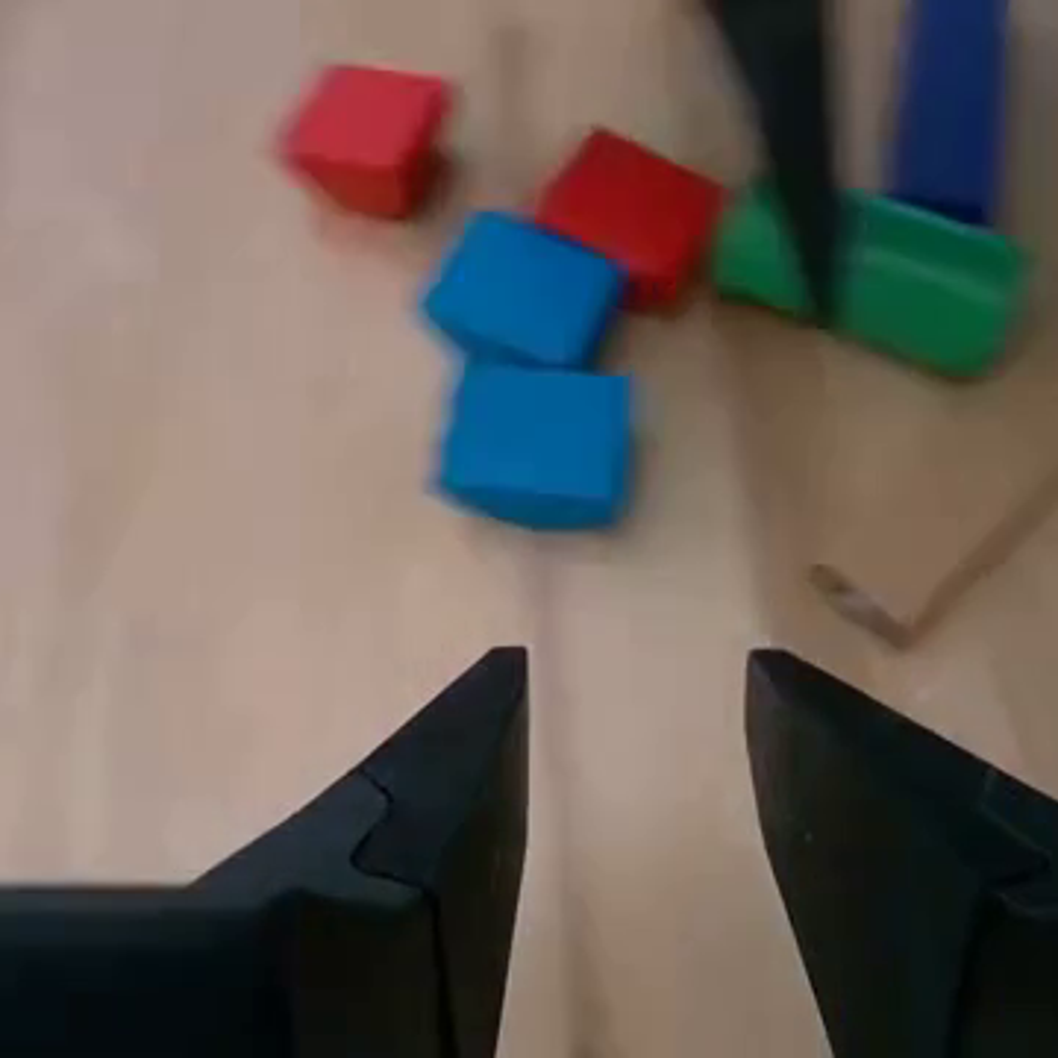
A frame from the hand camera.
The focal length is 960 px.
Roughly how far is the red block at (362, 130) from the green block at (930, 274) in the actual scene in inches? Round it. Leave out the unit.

5

